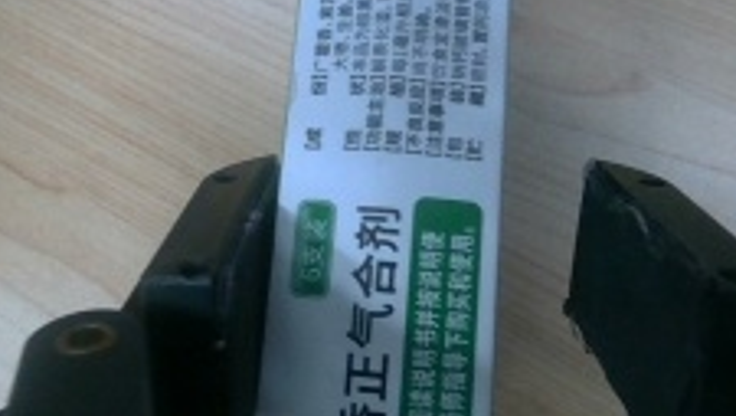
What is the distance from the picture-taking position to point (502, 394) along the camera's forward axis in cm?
17.1

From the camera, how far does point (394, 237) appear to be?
8.3cm

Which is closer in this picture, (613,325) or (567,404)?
(613,325)

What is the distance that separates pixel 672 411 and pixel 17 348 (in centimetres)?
15.8

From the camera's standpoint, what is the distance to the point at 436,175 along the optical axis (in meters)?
0.08

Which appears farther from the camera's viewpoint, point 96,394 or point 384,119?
point 384,119

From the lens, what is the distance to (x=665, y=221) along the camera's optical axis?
0.09 m

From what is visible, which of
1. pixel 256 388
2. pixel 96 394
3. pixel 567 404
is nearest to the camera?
pixel 96 394

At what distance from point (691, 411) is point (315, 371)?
41 millimetres

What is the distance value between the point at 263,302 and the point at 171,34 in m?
0.13

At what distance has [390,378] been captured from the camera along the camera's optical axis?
0.263 ft

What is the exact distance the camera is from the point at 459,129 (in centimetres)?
8.5

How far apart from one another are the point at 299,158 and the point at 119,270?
112mm

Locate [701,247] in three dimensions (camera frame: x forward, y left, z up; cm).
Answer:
(7.9, -3.7, -0.4)

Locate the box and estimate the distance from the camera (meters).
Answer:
(403, 37), 0.088 meters

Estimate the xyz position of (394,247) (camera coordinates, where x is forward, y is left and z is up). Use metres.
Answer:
(0.083, -0.003, -0.005)

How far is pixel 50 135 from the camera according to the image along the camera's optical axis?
0.19m

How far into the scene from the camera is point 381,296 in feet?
0.27
